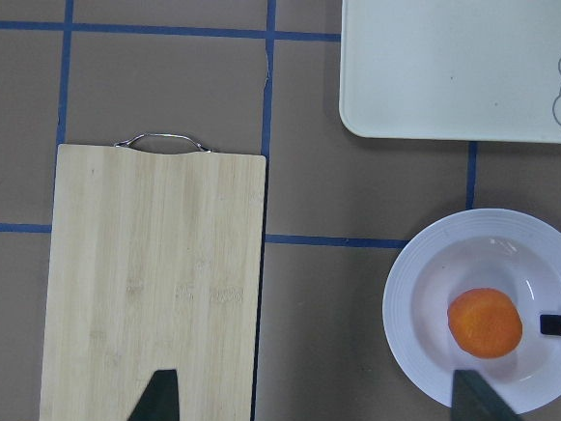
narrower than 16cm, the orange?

yes

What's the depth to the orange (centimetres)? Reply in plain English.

From where the picture was taken, the orange is about 45.4cm away.

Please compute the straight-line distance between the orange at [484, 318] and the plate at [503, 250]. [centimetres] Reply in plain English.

In the real scene, the orange at [484, 318] and the plate at [503, 250] are separated by 9.4cm, point to point.

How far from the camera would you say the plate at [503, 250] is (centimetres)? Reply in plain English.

The distance between the camera and the plate at [503, 250] comes out to 50.3cm.

